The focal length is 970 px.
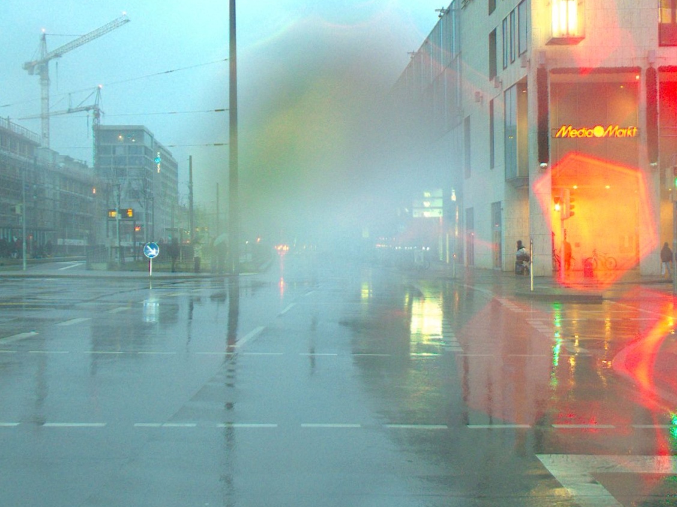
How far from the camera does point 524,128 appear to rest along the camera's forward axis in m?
48.4

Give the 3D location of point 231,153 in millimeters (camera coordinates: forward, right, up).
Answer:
(45551, -5036, 4485)

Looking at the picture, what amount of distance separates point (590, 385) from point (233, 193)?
65.6 ft

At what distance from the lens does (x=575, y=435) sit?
297 inches

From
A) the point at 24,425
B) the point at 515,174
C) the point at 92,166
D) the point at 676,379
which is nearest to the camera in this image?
the point at 24,425

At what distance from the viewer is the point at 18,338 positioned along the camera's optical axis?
1446cm

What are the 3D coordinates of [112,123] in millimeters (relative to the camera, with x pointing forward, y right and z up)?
(38722, -9014, 4940)

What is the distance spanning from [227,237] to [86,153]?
8.17 m

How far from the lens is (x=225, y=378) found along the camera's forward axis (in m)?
10.5

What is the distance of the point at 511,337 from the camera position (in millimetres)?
51025

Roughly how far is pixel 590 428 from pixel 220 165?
108 feet

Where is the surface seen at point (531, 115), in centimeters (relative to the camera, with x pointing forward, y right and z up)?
(4557, 912, 623)

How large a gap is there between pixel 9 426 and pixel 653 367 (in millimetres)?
7238

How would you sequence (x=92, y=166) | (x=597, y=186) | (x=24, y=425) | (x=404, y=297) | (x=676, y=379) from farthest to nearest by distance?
(x=404, y=297), (x=597, y=186), (x=92, y=166), (x=676, y=379), (x=24, y=425)

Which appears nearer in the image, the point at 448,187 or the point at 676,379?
the point at 676,379

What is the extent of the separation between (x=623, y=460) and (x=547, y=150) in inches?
1549

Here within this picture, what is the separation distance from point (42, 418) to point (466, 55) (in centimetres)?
5582

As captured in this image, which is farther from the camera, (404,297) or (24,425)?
(404,297)

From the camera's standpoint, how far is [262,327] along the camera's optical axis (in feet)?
53.6

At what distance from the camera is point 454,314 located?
5656cm

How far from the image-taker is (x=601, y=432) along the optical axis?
771 cm

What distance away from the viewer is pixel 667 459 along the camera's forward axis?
22.4 ft

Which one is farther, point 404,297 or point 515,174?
point 404,297
